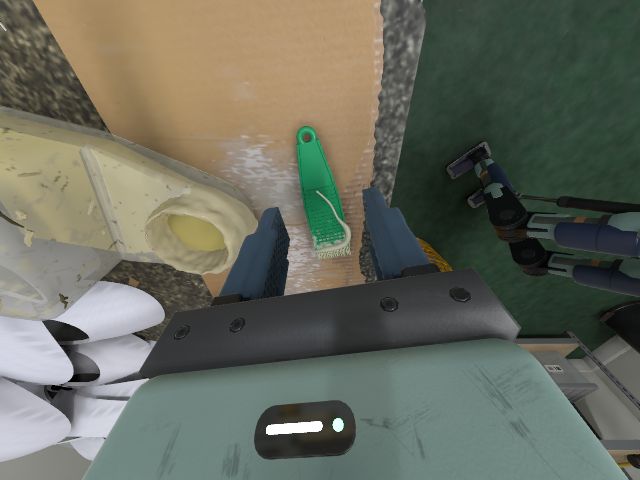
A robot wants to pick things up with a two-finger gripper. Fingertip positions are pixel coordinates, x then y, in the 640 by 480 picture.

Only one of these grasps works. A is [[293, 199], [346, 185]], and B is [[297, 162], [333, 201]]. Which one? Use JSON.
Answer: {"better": "A", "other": "too_narrow"}

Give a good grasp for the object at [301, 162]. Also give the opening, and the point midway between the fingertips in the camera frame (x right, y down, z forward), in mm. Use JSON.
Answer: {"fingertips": [[292, 208], [352, 195]], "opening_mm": 59, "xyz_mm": [2, -36, 217]}

